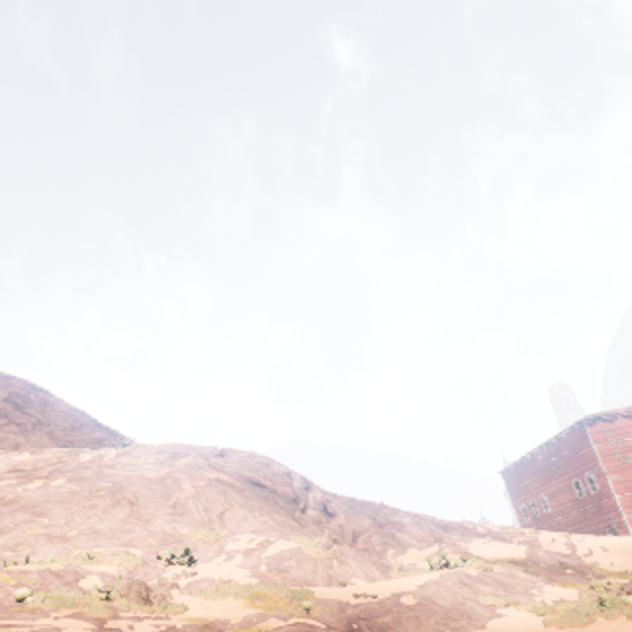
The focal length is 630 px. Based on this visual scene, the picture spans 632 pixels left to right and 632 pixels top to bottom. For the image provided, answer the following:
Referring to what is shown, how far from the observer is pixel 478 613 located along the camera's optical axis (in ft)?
46.1

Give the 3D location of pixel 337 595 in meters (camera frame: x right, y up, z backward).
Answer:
(0.44, -6.18, -13.20)

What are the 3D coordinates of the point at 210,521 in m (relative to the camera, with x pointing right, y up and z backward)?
(-3.49, -6.84, -19.76)

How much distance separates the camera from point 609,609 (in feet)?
43.7

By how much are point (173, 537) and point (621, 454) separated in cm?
4221

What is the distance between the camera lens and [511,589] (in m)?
16.8

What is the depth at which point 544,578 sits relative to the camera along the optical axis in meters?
22.1

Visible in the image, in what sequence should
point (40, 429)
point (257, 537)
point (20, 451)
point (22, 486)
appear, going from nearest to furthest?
point (257, 537) < point (22, 486) < point (20, 451) < point (40, 429)

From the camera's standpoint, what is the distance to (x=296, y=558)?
16.2 m

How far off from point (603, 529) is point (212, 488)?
3888 cm

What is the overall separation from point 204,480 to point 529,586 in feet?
38.7

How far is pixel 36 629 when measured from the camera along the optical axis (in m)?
9.11

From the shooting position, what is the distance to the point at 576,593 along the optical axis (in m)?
18.5

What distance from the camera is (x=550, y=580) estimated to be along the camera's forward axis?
21880 millimetres

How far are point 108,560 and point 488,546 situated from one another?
68.1 ft

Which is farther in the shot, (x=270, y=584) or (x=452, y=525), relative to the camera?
(x=452, y=525)

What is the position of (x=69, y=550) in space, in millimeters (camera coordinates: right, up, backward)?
(-6551, -6311, -15716)

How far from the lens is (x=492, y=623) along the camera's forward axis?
13.4 meters

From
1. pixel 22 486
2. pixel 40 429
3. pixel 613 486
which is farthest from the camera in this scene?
pixel 613 486

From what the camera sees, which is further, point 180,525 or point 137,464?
point 137,464

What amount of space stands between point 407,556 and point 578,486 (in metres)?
32.9

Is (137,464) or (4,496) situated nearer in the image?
(4,496)

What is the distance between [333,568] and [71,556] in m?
6.87
